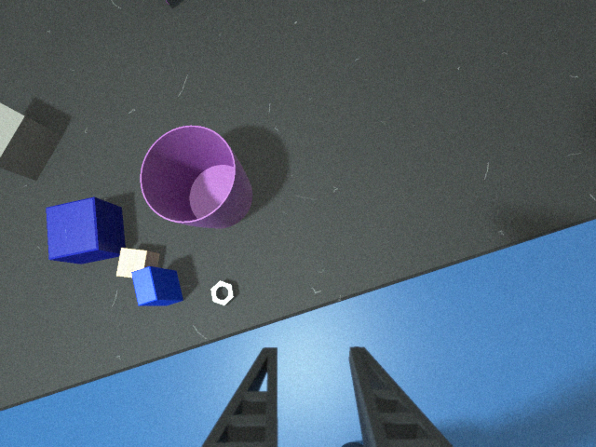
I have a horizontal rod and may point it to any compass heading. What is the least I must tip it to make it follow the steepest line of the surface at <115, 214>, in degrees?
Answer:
90
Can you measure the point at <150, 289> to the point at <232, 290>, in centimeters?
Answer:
7.2
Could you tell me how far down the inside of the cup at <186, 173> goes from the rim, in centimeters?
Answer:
7.8
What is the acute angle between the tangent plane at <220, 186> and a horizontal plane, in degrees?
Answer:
0
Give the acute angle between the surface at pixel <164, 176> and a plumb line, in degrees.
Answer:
6
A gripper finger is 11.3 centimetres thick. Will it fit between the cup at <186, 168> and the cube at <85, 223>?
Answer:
No
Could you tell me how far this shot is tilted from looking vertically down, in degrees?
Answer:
14
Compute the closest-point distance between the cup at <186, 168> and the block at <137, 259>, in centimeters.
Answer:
4.6
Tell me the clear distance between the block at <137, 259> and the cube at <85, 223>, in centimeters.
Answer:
0.8
